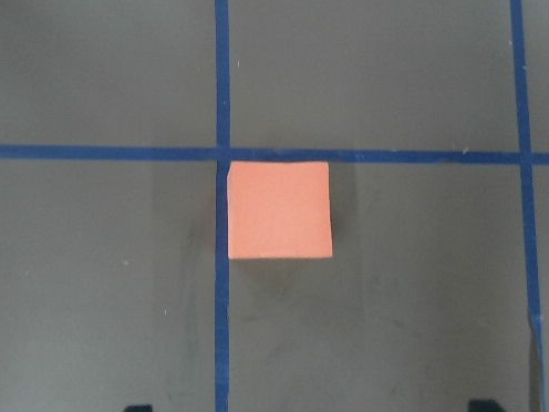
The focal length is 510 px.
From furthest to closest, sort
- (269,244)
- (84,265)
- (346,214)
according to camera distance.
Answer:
(346,214), (84,265), (269,244)

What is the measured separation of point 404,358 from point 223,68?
25.3 centimetres

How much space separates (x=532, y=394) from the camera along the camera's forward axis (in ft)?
1.256

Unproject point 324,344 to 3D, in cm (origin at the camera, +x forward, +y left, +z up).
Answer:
(37.1, -3.7, -10.1)

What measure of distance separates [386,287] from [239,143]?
0.153 metres

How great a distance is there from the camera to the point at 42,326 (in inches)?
13.81

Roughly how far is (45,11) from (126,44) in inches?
2.46

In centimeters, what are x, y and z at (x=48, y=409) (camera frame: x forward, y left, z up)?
(34.4, 15.5, -13.9)

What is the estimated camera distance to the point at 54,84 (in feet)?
1.219

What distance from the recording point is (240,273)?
0.371 m

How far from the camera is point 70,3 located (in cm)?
38.0

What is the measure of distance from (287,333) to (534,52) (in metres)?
0.295

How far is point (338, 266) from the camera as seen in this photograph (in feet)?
1.243

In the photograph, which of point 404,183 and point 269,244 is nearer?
point 269,244

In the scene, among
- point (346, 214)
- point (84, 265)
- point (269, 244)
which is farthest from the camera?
point (346, 214)

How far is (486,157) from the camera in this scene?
0.401 m

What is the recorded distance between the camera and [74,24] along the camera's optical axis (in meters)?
0.378

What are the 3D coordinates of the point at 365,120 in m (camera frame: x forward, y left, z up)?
(0.394, -0.069, 0.065)

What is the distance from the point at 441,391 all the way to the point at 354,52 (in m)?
0.263

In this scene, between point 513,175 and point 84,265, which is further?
point 513,175

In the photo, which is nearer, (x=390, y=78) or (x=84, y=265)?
(x=84, y=265)

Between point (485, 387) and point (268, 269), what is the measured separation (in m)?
0.185

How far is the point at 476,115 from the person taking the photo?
1.326ft
